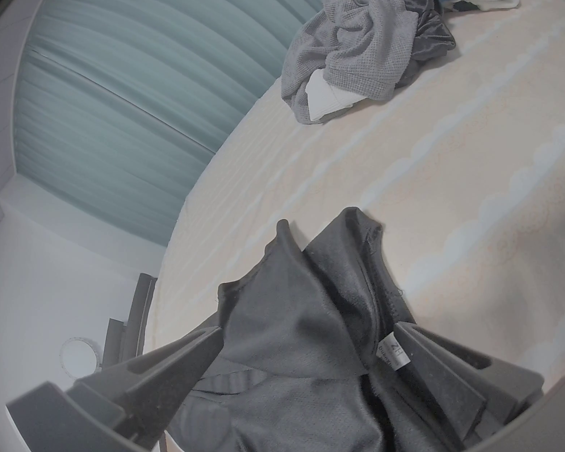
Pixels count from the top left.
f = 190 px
Work out whether the point at [377, 157] or the point at [217, 284] is the more distant one. Answer in a sentence.

The point at [217, 284] is the more distant one.

Any idea how far the point at [373, 336] is from the point at [298, 300]? Tell me briefly.

About 61 mm apart.

What's the camera depth reading for the point at [298, 300]? Tell me briefly.

Around 132 mm.

How much distance separates the camera from the point at [195, 170]? Answer in a sentence.

Its depth is about 1659 mm.

Depth reading at the point at [322, 272]? Tell me briefly.

Somewhere near 128 mm.

Estimate the distance between the camera and the point at [300, 214]. Tell me briefly.

203 mm from the camera.

Distance from the point at [195, 170] to the point at [217, 284]? Answer in a sentence.

I get 1653 mm.

